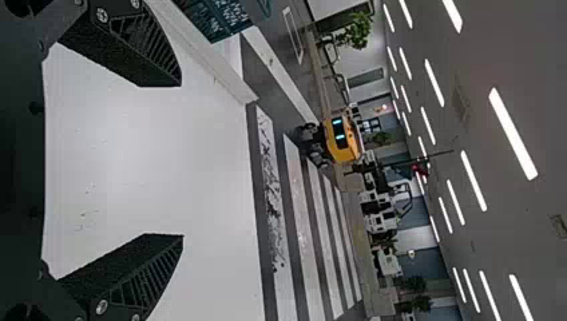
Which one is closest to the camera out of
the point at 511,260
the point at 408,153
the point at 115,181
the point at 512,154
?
the point at 115,181

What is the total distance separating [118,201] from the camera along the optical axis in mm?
338

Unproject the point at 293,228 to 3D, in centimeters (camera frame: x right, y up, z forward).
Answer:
(5.8, -73.9, 312.3)

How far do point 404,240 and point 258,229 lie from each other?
549.24 inches

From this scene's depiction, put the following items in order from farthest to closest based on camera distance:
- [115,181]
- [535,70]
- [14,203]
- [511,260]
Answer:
[511,260] → [535,70] → [115,181] → [14,203]

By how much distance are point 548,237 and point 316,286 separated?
289.3 cm

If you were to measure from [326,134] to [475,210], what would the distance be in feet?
13.657

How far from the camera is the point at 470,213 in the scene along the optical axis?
6762 millimetres

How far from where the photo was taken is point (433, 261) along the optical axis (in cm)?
1356.4

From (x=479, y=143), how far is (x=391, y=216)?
508.4 cm

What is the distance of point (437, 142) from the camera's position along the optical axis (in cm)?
815.7

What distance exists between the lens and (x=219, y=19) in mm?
575

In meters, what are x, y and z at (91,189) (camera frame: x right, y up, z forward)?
(-0.213, -0.033, 0.312)

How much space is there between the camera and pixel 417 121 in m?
10.191

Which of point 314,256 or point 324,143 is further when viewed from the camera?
point 324,143

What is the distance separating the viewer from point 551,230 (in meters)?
3.382

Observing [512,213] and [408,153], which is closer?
[512,213]

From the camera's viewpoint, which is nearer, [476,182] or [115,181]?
[115,181]

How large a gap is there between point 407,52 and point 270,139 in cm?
769.4

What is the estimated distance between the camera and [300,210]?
3.485m

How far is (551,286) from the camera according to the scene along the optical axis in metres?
3.782

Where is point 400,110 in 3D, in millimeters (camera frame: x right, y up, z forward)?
(5390, 2349, 13899)

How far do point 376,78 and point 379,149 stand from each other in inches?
153.97
